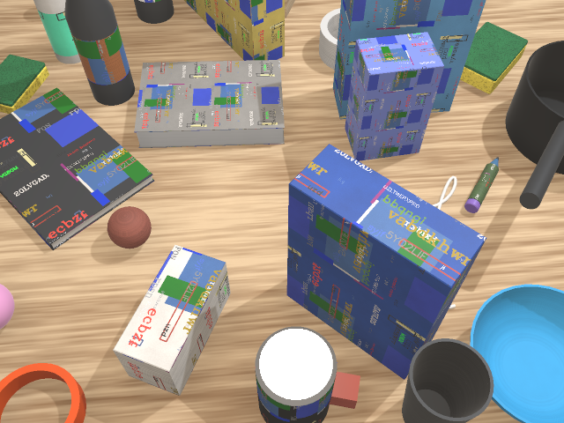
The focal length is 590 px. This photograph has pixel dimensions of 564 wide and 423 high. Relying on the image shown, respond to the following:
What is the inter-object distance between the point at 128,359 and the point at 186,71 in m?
0.441

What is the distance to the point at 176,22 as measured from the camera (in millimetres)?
970

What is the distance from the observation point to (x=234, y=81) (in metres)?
0.845

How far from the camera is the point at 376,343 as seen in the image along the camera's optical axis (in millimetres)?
613

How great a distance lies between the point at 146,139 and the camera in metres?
0.805

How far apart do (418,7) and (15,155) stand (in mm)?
547

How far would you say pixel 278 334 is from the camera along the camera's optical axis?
54.4cm

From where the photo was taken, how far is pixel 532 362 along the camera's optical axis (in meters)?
0.637

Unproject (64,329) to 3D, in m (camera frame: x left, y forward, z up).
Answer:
(0.240, 0.666, -0.130)

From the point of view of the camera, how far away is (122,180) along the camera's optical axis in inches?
30.22

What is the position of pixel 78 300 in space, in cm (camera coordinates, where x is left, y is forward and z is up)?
(23.1, 68.6, -10.2)

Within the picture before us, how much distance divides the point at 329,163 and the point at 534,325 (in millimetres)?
326

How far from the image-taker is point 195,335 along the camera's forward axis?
606 mm

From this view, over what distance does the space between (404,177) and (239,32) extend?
332mm

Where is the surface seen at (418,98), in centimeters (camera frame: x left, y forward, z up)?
(-16.8, 72.1, 14.0)

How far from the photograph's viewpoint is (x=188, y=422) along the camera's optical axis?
0.607m

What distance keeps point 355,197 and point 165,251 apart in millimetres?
306
